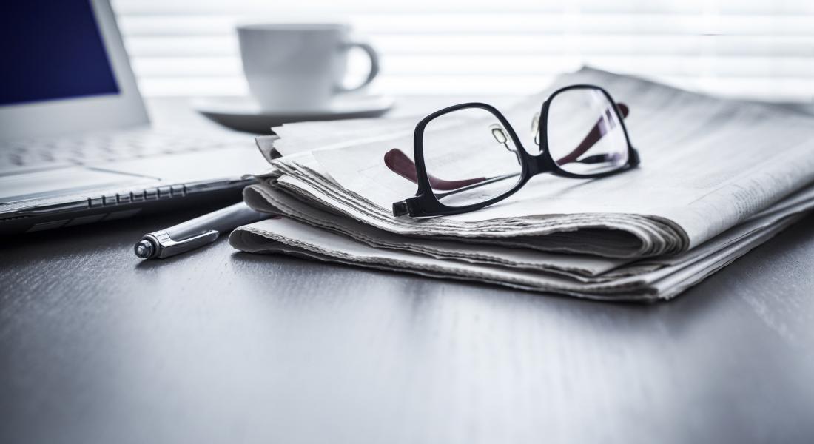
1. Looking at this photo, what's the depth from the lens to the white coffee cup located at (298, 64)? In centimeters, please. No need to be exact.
75 cm.
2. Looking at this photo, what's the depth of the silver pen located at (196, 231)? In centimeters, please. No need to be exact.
49 cm.
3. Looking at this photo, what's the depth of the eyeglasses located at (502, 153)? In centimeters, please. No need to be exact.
55 cm.
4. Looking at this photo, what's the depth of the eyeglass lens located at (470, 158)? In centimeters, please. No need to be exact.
54 cm.
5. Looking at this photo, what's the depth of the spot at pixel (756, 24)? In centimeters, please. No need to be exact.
94 cm.
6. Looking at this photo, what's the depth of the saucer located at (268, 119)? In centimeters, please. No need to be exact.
74 cm.
